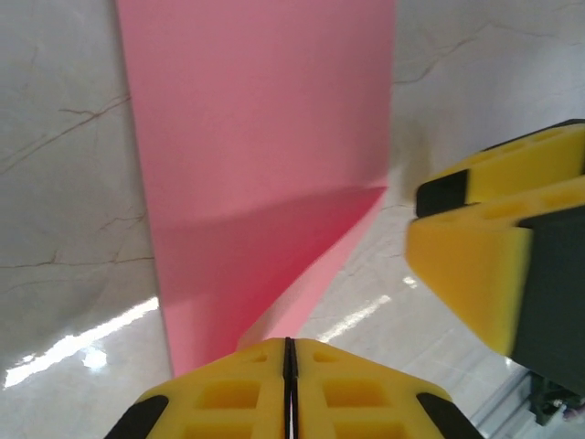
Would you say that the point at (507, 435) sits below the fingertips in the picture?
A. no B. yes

B.

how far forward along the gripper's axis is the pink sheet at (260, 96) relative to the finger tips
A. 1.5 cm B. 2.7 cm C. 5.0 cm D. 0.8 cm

C.

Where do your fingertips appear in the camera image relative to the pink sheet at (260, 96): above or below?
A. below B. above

A.

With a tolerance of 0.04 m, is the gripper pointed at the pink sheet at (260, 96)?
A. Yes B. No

B.

